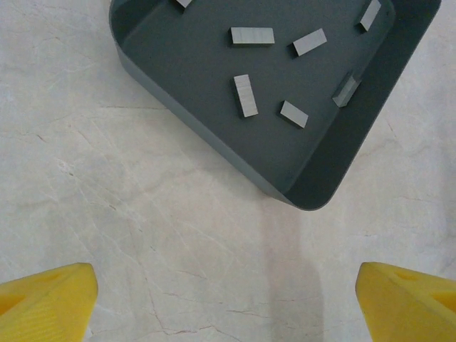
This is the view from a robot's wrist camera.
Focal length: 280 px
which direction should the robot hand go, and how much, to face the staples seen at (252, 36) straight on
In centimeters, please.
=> right by 2.2 and up by 7.2
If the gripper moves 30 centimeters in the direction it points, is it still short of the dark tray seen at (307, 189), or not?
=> No.
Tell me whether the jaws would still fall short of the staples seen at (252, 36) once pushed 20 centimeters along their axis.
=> No.
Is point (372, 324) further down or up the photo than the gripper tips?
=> Down.
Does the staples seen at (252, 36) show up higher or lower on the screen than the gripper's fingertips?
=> Higher.
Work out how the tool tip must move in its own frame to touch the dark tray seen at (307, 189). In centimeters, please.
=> right by 6.6, down by 3.8 and forward by 12.6
